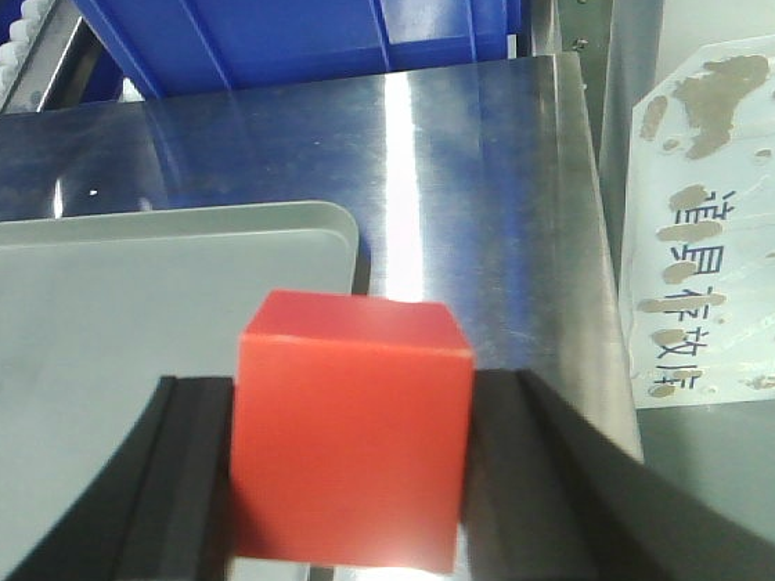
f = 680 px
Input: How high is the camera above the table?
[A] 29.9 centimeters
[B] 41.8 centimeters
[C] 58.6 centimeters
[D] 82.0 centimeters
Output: A
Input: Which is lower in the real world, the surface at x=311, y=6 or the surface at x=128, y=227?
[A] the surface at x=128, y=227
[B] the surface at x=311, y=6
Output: A
